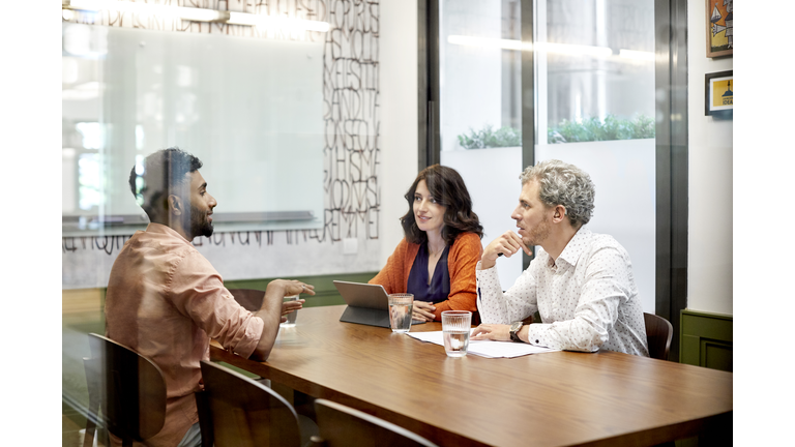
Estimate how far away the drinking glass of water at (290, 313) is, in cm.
199.7
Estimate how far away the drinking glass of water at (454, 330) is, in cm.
166.9
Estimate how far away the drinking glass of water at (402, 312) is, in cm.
199.7
